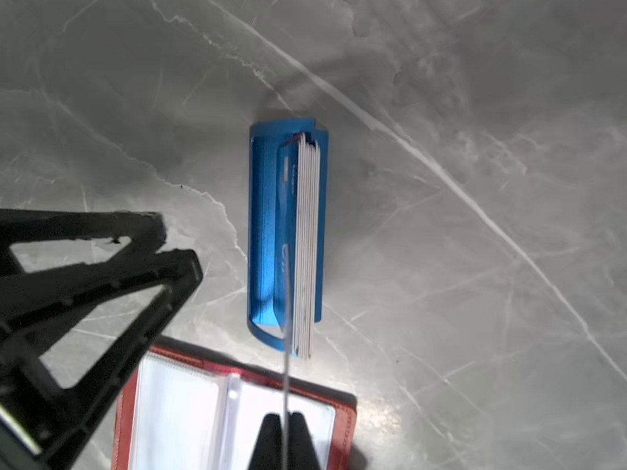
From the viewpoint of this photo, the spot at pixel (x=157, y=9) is 20.5cm away.
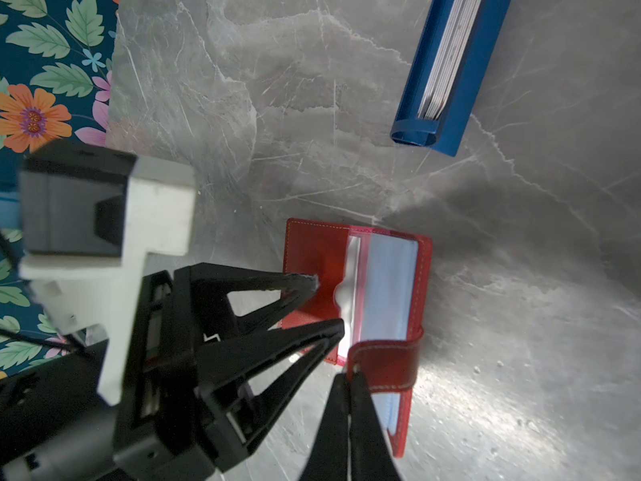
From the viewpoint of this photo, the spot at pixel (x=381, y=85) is 19.9cm away.
